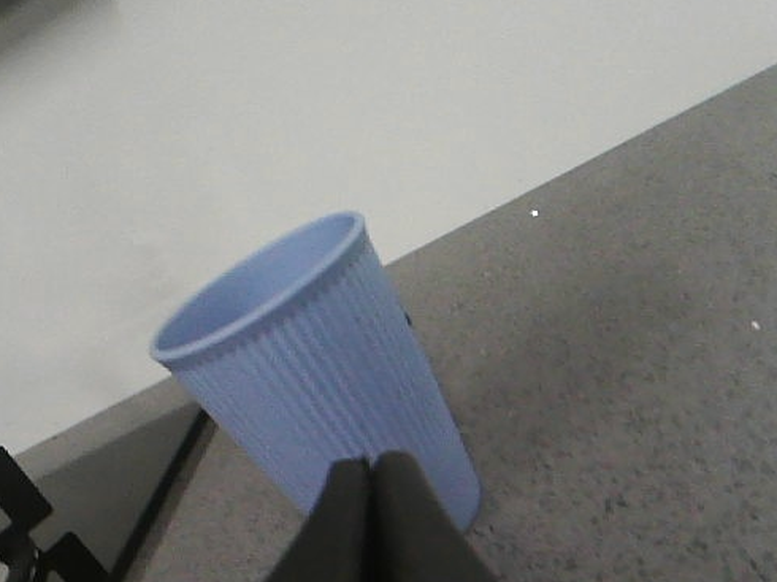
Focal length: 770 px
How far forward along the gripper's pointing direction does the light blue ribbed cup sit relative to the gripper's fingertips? 10.7cm
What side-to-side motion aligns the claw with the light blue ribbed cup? 2.4cm left
